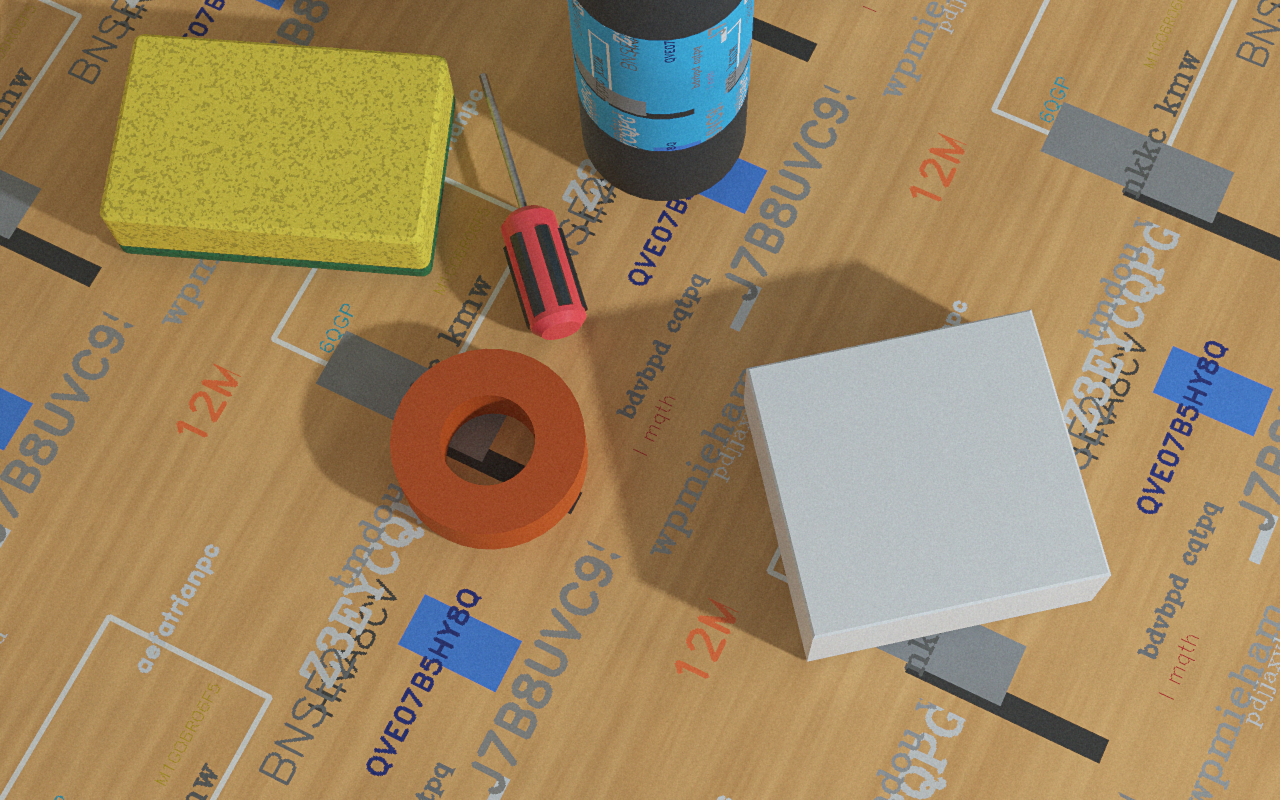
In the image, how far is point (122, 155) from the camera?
2.322 feet

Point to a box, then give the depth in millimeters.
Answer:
(922, 485), 657 millimeters

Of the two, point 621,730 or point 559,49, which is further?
point 559,49

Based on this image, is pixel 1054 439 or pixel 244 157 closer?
pixel 1054 439

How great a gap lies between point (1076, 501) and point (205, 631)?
29.1 centimetres

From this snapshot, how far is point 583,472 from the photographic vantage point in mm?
690

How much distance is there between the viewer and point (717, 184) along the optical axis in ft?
2.406

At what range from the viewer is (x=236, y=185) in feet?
2.306

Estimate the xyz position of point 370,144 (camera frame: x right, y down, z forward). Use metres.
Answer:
(-0.094, -0.089, 0.707)

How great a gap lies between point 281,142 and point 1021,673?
0.311 metres

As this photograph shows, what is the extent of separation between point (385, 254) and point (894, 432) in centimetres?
18.7

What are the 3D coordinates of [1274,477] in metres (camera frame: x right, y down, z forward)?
(0.216, 0.026, 0.692)

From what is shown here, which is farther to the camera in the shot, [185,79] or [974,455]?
[185,79]

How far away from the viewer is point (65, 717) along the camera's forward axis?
2.209 ft

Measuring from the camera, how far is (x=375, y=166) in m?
0.704

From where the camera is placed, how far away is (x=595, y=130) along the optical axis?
0.704 metres

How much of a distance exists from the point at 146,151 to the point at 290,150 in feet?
0.165

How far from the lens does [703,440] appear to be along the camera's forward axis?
0.701 m
